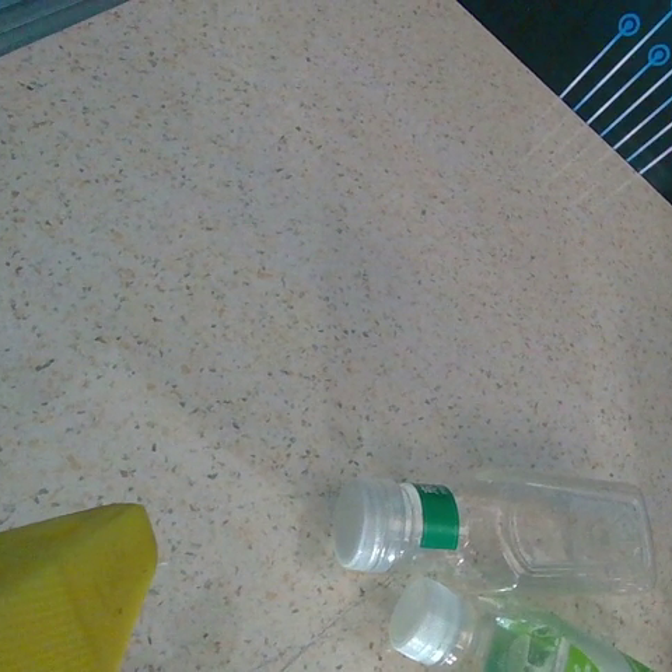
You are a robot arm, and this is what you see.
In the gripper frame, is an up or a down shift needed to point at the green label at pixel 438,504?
down

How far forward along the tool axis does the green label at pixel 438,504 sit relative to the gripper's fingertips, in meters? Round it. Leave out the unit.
0.12

